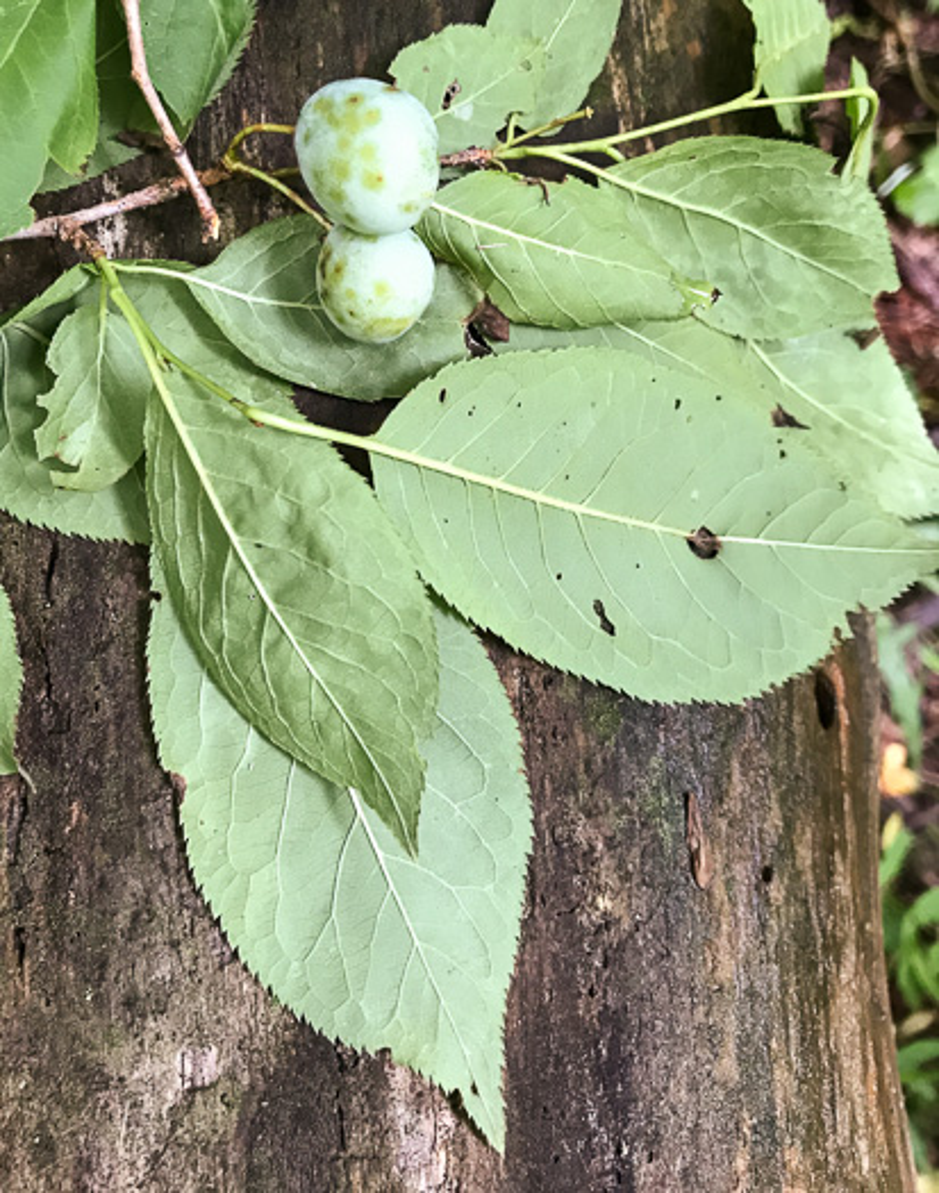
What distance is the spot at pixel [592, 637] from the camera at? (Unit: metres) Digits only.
0.269
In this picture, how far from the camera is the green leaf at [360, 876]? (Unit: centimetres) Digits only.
26.9
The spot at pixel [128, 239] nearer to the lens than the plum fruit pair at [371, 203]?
no
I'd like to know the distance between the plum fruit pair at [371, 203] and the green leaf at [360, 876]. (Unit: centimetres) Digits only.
11.0
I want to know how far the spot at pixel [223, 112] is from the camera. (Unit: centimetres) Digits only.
28.8
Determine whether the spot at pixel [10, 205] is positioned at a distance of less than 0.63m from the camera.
yes
